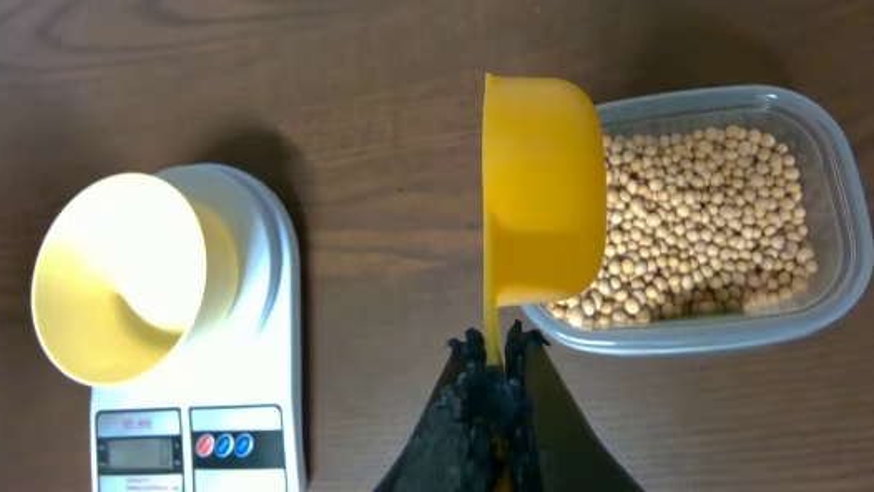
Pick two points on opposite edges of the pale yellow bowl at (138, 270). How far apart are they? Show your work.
Physical size ≈ 12.0 cm
Opposite edges: (39, 338), (208, 212)
Size in the image = sqrt((208 - 39)^2 + (338 - 212)^2) = 211 px
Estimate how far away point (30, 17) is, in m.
0.485
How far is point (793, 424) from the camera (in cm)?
28.2
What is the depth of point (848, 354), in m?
0.283
